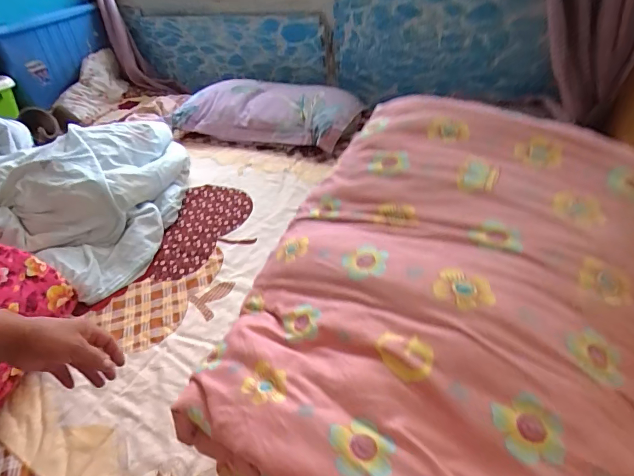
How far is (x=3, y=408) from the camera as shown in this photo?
0.70m

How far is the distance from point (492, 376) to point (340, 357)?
0.14 meters

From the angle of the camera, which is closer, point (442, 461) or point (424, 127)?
point (442, 461)

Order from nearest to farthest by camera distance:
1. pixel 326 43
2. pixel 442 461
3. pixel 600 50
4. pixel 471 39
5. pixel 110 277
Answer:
pixel 442 461, pixel 110 277, pixel 600 50, pixel 471 39, pixel 326 43

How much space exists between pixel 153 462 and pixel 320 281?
1.451 ft

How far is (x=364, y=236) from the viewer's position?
1.762 ft

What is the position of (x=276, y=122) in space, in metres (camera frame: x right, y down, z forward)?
(-0.150, -0.420, 1.433)

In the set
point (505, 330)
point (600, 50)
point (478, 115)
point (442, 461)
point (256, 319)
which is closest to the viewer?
point (442, 461)

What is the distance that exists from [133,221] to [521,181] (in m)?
0.88

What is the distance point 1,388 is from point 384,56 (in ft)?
5.38

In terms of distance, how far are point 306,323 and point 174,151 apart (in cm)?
102.1

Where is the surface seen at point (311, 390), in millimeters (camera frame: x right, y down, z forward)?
(-7, 155, 406)

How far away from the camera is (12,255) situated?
0.76m

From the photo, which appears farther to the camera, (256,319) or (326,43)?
(326,43)

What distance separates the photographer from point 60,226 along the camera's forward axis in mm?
953

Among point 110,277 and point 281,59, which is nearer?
point 110,277

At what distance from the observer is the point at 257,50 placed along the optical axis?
1.74 m

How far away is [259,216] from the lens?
114.5 cm

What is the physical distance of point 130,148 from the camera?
1.11m

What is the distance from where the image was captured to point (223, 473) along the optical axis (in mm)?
487

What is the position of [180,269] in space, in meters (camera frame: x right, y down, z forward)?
(-0.349, 0.079, 0.976)

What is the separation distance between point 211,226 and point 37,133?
806 mm

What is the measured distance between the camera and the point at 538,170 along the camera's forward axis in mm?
572
